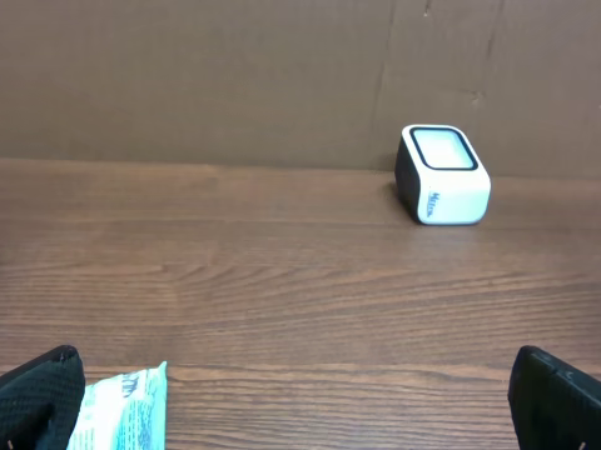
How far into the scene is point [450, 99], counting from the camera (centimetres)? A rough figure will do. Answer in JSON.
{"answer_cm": 59}
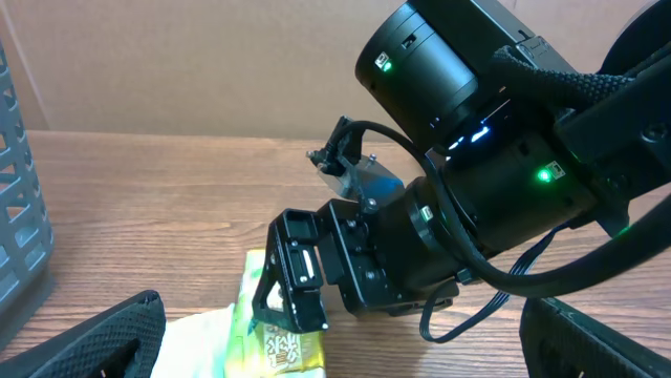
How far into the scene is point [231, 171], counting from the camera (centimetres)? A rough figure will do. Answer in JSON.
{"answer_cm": 50}
